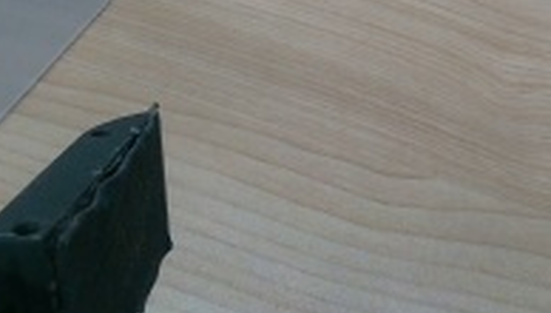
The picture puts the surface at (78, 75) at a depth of 0.216 m.
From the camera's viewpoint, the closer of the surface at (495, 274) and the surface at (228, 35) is the surface at (495, 274).
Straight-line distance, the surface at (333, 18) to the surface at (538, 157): 0.089 m.
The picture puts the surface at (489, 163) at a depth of 0.184 m.
